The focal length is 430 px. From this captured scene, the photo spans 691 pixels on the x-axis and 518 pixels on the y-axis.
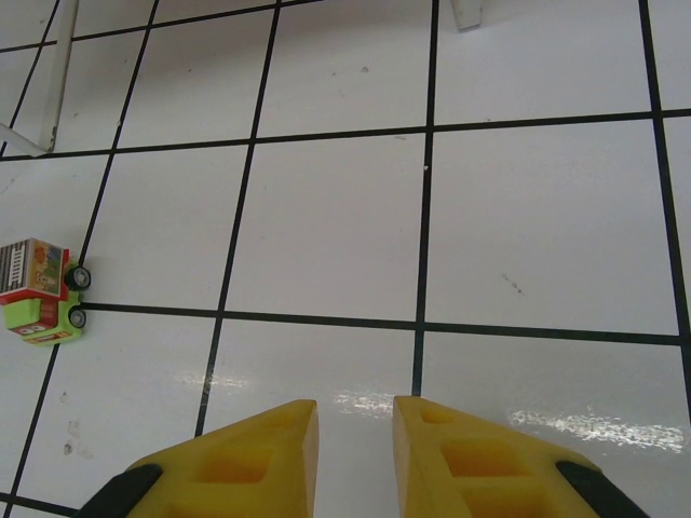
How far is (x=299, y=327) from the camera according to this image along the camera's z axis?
0.20 meters

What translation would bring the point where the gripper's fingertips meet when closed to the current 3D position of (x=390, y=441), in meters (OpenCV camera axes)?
(0.017, 0.040, 0.083)

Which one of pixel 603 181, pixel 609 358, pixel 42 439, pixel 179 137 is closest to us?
pixel 609 358

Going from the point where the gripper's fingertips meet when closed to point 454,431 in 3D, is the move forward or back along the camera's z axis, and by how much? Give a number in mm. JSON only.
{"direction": "back", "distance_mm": 21}

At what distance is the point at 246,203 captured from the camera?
23.2 centimetres

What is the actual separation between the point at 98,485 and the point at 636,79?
0.32m

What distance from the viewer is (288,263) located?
0.21 m

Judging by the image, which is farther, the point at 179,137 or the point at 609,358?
the point at 179,137

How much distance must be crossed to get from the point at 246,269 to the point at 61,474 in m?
0.14

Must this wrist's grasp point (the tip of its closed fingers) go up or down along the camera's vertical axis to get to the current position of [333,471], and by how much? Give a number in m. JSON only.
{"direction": "down", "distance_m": 0.053}

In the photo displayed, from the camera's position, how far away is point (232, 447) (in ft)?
0.23

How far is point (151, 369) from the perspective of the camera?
0.710ft

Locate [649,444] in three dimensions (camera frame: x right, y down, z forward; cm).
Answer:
(11.0, 6.6, 15.3)

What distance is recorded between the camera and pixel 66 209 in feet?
0.88

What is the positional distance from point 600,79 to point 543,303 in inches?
4.46

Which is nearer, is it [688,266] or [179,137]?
[688,266]

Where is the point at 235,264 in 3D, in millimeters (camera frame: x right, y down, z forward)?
(-57, 1, 222)

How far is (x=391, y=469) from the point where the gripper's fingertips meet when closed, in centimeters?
9.7

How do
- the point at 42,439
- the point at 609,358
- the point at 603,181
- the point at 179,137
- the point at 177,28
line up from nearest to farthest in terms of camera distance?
the point at 609,358 → the point at 603,181 → the point at 42,439 → the point at 179,137 → the point at 177,28

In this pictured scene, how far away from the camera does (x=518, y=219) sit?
0.19 metres

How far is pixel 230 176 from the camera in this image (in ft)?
0.79

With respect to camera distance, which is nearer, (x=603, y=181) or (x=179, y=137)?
(x=603, y=181)

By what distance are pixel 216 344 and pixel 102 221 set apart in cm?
11.5

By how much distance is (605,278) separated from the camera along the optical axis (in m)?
0.17

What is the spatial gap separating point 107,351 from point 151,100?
161 mm

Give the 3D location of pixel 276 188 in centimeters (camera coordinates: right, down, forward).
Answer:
(-3.7, -4.0, 22.9)

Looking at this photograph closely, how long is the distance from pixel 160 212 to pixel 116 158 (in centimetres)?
5.8
